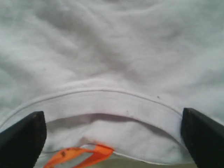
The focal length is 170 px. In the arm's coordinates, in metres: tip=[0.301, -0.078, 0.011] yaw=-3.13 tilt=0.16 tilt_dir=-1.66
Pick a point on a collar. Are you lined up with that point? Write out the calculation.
Collar: at (105, 101)
Spot straight below the gripper: (113, 113)
Gap right in the image: about -0.007 m
Gap up in the image: about 0.009 m
Image right, in the arm's axes = (cos(yaw), sin(yaw)) = (cos(-3.13), sin(-3.13)) = (-1.000, -0.012)
Image up, in the arm's axes = (-sin(yaw), cos(yaw)) = (0.012, -1.000)
Move = gap right * image right + gap up * image up = -0.007 * (-1.000, -0.012) + 0.009 * (0.012, -1.000) = (0.007, -0.009) m
New position = tip + move = (0.301, -0.078) + (0.007, -0.009) = (0.308, -0.087) m
Length of the move = sqrt(0.007^2 + (-0.009)^2) = 0.011 m
Lined up (within 0.02 m)? 0.011 < 0.02, so yes
